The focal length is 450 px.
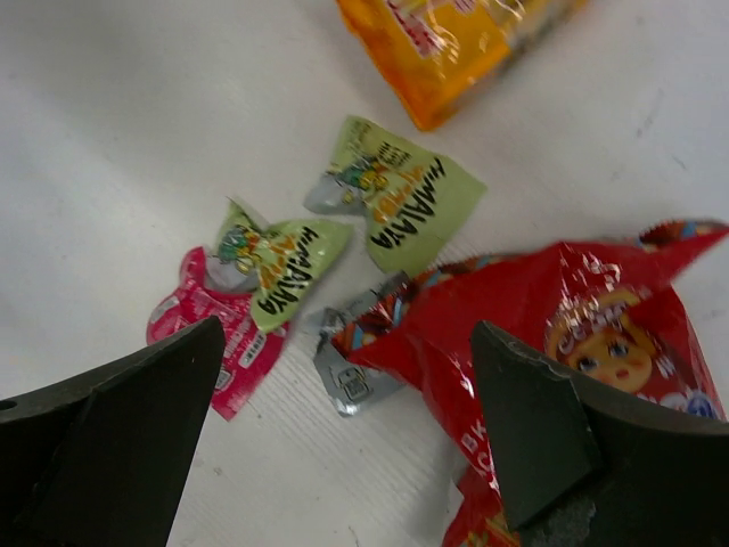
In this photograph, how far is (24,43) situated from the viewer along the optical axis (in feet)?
1.091

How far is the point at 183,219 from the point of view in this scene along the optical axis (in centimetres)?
31.4

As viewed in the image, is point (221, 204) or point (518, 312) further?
point (221, 204)

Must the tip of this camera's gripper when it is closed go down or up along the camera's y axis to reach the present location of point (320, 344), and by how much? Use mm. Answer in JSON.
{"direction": "down", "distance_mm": 23}

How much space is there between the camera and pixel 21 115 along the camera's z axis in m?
0.331

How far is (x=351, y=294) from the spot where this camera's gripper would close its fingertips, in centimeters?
15.0

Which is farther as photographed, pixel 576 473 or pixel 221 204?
pixel 221 204

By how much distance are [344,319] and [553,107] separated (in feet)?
0.639

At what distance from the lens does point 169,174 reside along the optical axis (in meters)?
0.317

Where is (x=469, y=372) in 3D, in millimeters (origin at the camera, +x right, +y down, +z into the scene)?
(46, 41, 197)

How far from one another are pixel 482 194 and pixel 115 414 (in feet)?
0.840

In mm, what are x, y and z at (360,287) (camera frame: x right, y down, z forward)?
(-3, 5, 299)

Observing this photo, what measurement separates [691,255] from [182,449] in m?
0.248

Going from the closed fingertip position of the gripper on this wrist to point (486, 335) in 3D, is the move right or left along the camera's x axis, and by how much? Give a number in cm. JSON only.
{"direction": "right", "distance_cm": 4.3}

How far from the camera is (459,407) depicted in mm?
194

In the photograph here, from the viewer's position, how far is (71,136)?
0.326 meters

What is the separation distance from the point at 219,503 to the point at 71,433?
268 mm

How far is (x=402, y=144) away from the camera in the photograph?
29.9 centimetres

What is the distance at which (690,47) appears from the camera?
0.283 meters

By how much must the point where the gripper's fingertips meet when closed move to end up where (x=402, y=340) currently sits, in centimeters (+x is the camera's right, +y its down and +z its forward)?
(2.5, 1.4, 7.6)

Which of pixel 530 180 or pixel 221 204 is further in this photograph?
pixel 221 204

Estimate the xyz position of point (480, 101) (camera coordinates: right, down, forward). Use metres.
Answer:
(0.077, -0.119, 0.296)

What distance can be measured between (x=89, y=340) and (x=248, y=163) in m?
0.171

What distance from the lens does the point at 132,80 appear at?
0.323m

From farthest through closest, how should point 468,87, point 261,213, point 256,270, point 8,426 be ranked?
point 261,213
point 256,270
point 468,87
point 8,426

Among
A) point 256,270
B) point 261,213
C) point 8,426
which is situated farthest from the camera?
point 261,213

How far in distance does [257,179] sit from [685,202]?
0.918 feet
